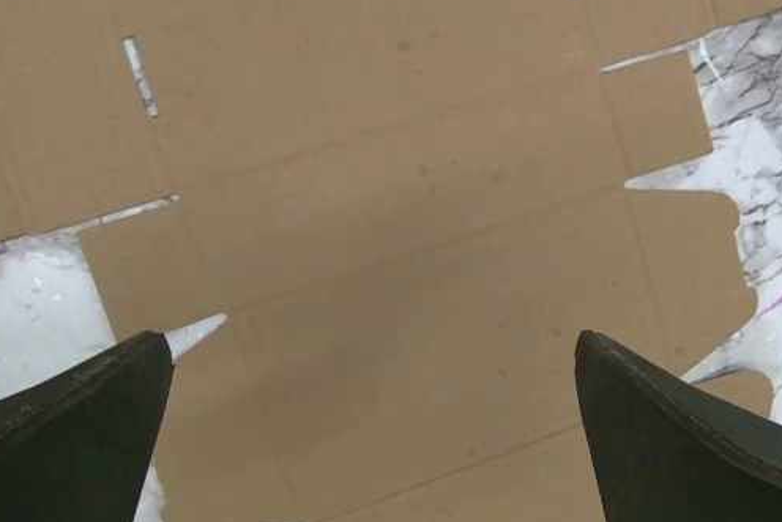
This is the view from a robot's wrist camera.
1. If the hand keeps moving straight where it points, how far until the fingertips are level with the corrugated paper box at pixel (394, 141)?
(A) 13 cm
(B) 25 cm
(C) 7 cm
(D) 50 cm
A
